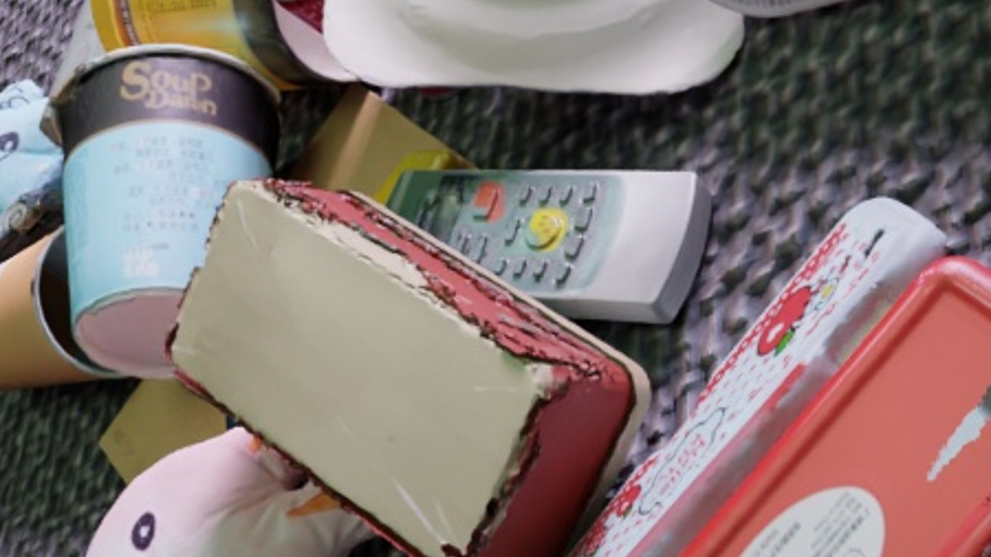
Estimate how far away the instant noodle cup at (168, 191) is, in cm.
89.9
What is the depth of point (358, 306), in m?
0.832
